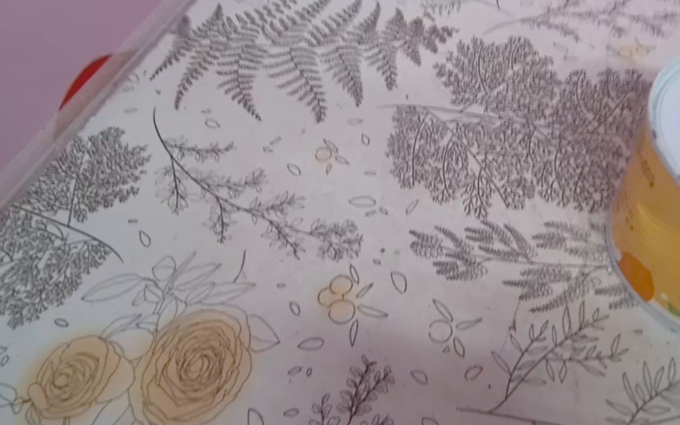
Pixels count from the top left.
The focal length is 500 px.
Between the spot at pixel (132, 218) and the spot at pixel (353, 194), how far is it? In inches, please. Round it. ~4 in.
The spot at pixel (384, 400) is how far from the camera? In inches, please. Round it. ~7 in.
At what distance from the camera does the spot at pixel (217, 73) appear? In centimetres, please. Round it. ~28 cm.
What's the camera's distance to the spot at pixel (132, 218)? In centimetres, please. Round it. ~24 cm.
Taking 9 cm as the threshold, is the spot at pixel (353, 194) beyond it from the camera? Yes.
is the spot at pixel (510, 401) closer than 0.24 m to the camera Yes.
